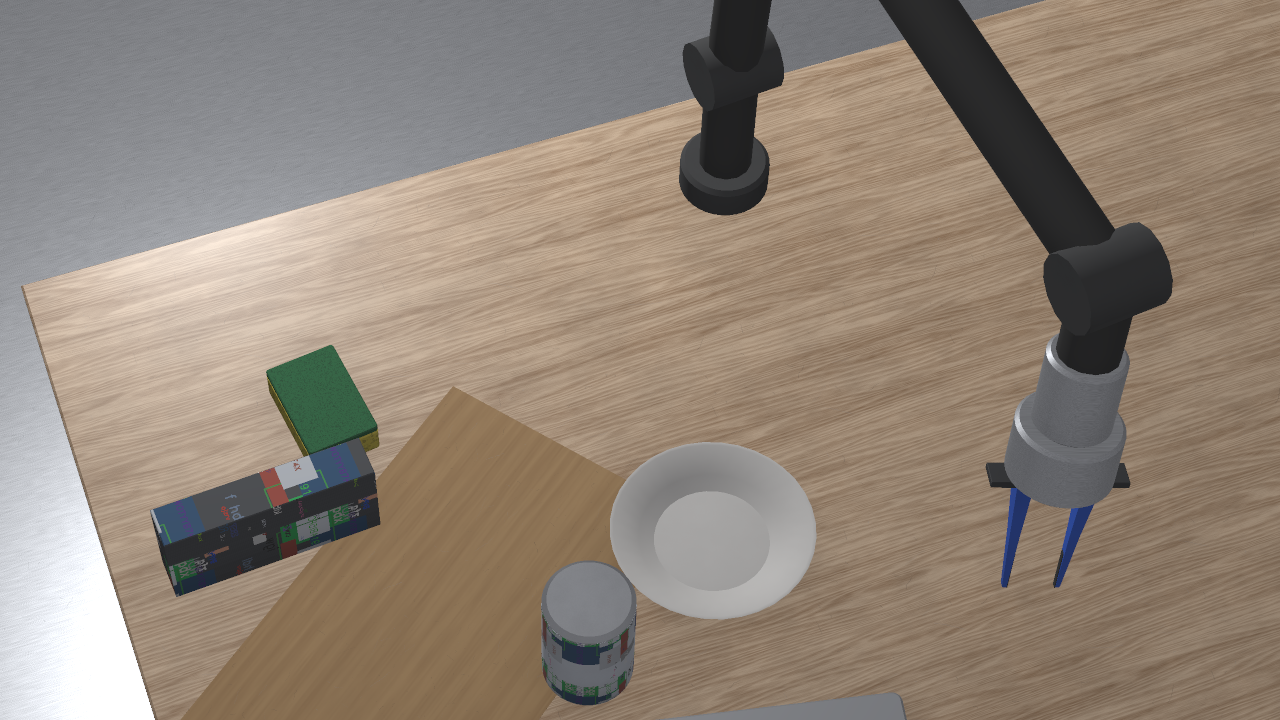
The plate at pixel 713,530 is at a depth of 2.13 meters.
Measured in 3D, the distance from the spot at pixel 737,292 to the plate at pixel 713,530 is 0.25 meters.
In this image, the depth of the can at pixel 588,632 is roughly 1.95 meters.
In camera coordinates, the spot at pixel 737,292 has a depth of 2.28 meters.
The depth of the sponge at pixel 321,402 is 2.16 meters.
